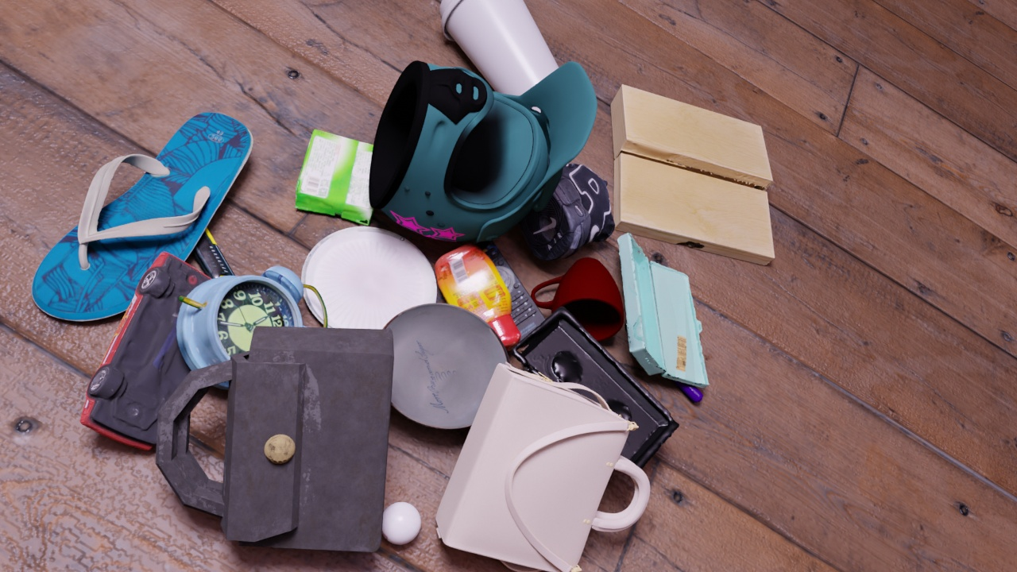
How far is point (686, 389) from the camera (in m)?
0.921
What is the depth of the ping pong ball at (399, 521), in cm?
72.0
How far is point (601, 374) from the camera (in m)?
0.801
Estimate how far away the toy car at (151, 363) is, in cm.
71.3
